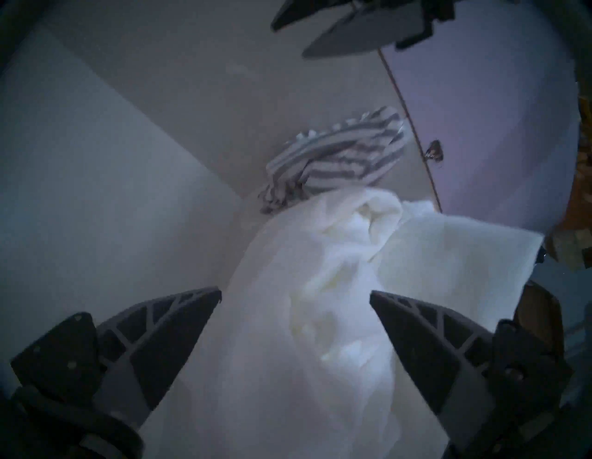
For this image, determine the depth of the spot at pixel column 481, row 256. Report lengths in inches. 6.1 inches.
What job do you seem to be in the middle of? Handling cloth or laundry, it seems
Camera-to-white cloth at column 321, row 288 range? Report lengths in inches. 8.5 inches.
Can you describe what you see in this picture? Dark gripper fingers are in front of a rumpled white cloth, with a grey-and-white striped cloth behind it, plain pale walls or panels around them, and a pale purple panel to the right.
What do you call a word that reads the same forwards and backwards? A palindrome
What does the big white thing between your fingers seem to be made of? It seems to be made of soft fabric.
